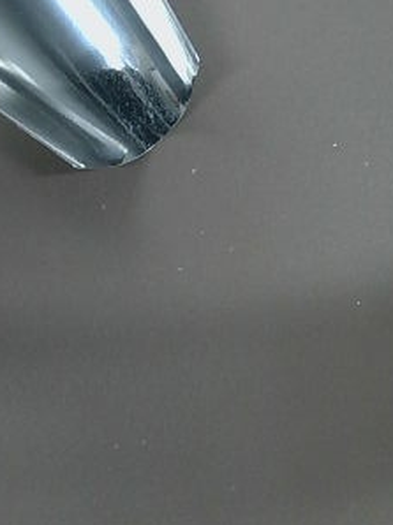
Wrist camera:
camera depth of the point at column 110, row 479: 14.3 in
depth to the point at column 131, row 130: 13.5 in
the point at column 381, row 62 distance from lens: 14.0 in
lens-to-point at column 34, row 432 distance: 14.2 in
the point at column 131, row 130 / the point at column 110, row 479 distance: 6.0 in
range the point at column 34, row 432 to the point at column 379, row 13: 9.4 in
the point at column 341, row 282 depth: 14.2 in
